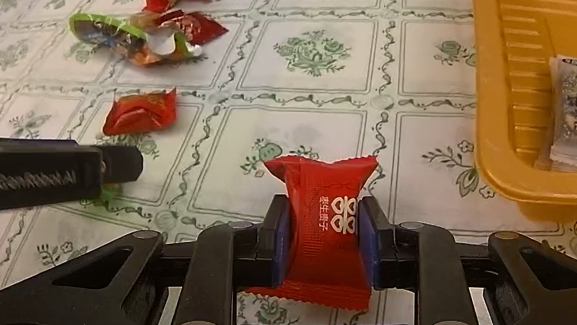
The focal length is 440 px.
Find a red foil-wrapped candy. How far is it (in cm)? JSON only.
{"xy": [324, 224], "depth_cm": 12.7}
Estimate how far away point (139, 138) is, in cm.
24.9
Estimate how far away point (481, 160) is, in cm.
13.7
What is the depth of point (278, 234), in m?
0.100
